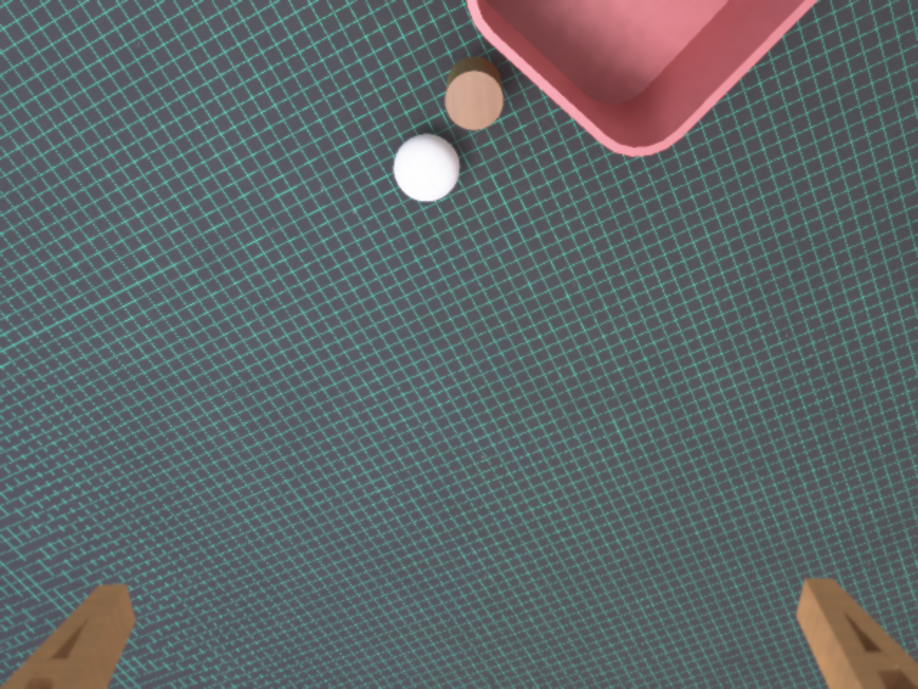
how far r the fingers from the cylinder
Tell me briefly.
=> The cylinder sits 299 mm from the gripper's fingertips.
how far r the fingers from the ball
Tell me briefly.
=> The ball sits 304 mm from the gripper's fingertips.
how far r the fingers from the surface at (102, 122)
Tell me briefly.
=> The surface at (102, 122) sits 382 mm from the gripper's fingertips.
